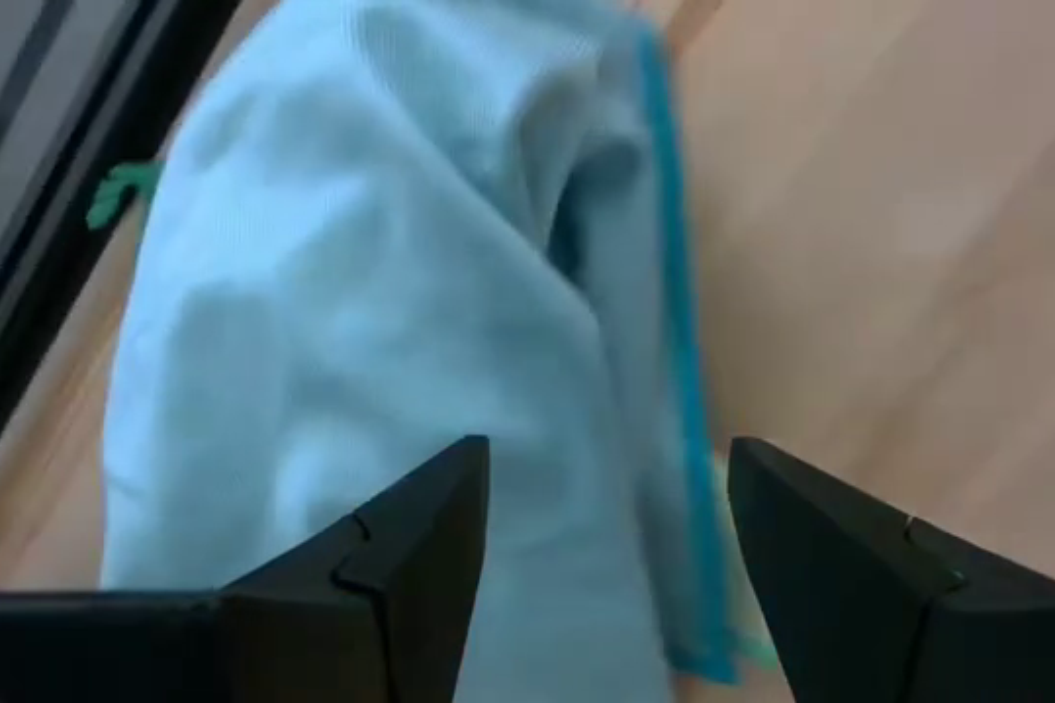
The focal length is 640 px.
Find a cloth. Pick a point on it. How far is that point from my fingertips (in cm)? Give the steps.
Where the fingertips would meet: at (621, 468), depth ≈ 11.0 cm
Cloth: at (412, 286), depth ≈ 13.4 cm
Forward = object depth − fingertip depth = 13.4 − 11.0 = 2.4 cm
Right of the fingertips ≈ -4.2 cm
Down from the fingertips ≈ -3.4 cm
Straight-line distance = √(forward² + right² + down²) = √(2.4² + (-4.2)² + (-3.4)²) = 5.9 cm
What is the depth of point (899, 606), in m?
0.062
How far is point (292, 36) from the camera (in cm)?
14.3
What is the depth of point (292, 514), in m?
0.138
